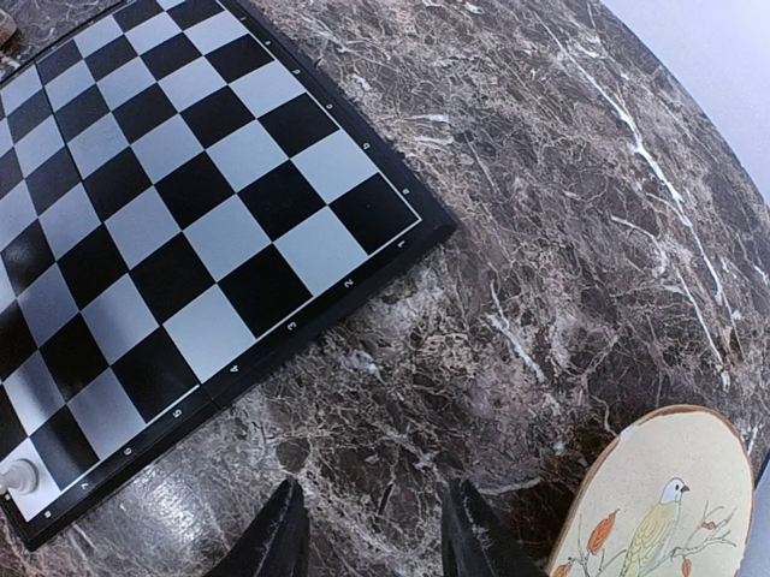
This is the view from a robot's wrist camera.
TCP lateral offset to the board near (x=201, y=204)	Left: 8.3 cm
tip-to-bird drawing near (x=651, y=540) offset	Right: 17.2 cm / down: 13.2 cm / forward: 3.6 cm
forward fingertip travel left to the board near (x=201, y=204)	12.0 cm
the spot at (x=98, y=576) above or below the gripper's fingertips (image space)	Below
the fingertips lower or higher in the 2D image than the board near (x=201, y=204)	Lower
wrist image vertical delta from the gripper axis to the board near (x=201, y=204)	Up: 4.5 cm
